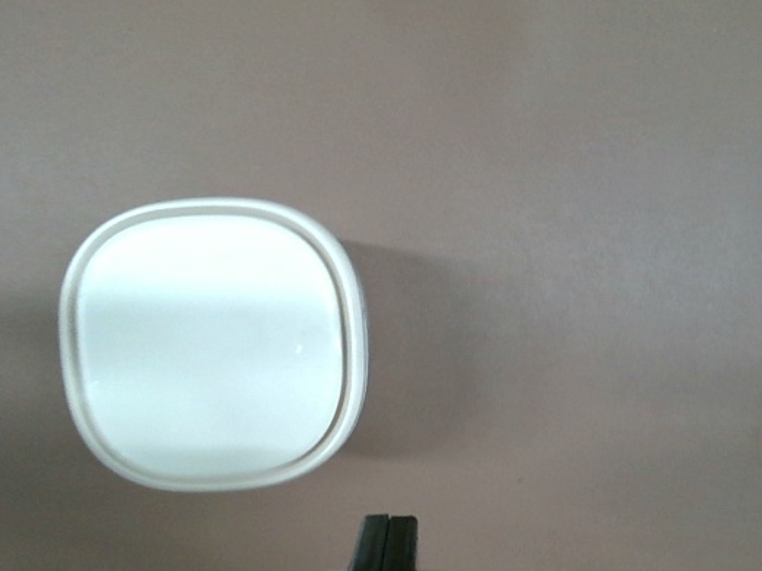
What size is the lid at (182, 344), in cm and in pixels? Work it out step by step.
True size ≈ 13.0 cm
Opposite edges: (60, 344), (365, 344)
Apparent size = 365 − 60 = 305 px
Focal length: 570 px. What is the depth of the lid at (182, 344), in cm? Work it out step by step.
Depth = focal length × true size ÷ apparent size = 570 × 13.0 ÷ 305 = 24.3 cm
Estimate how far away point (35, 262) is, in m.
0.360
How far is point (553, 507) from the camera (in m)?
0.395
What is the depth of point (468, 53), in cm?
35.8
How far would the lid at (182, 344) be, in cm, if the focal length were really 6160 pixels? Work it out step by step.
Depth = focal length × true size ÷ apparent size = 6160 × 13.0 ÷ 305 = 262.6 cm
